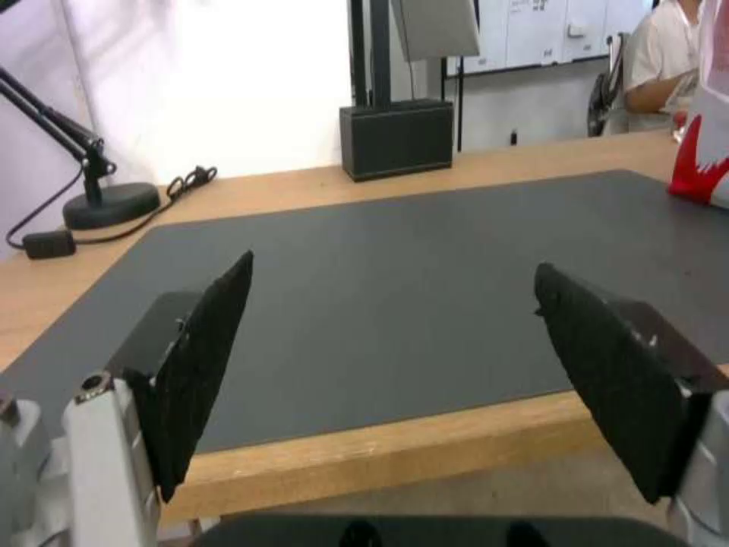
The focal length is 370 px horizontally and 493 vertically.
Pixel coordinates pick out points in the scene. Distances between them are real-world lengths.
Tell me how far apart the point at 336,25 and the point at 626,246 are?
61.8 centimetres

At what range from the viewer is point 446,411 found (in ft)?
0.816

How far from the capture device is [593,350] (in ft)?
0.333

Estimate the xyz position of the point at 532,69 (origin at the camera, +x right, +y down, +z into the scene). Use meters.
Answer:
(1.414, -1.293, 3.050)

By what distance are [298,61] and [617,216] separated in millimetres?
623

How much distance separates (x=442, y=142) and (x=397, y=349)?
0.485 meters

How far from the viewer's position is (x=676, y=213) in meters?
0.475

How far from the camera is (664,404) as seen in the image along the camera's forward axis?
0.080 m

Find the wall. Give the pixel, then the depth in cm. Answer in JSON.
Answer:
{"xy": [228, 84], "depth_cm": 77.5}

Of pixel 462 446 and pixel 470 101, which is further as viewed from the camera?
pixel 470 101

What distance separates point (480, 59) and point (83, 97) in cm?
274.5

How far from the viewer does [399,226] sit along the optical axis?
50.5 centimetres

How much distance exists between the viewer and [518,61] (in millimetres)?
2864

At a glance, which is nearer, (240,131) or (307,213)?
(307,213)

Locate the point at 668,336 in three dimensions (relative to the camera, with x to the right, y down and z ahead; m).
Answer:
(0.074, 0.011, 0.088)

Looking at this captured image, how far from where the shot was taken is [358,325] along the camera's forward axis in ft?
1.081

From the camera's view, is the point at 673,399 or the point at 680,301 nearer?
the point at 673,399

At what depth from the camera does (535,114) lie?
316.5 cm
